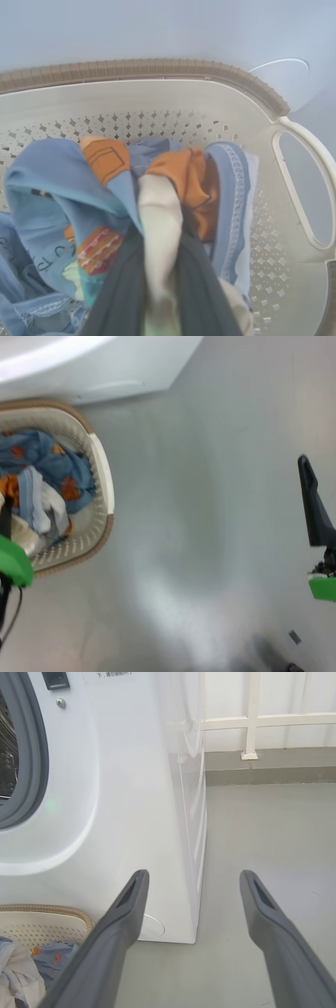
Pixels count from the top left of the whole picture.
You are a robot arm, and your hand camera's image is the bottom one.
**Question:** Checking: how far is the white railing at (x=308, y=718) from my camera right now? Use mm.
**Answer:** 820 mm

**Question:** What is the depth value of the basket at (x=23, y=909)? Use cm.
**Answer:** 42.4 cm

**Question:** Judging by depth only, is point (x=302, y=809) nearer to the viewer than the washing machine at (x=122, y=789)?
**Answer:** no

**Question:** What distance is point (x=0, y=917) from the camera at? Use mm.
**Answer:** 439 mm

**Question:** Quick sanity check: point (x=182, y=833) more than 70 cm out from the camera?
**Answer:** no

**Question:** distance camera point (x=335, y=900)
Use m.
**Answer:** 0.470 m

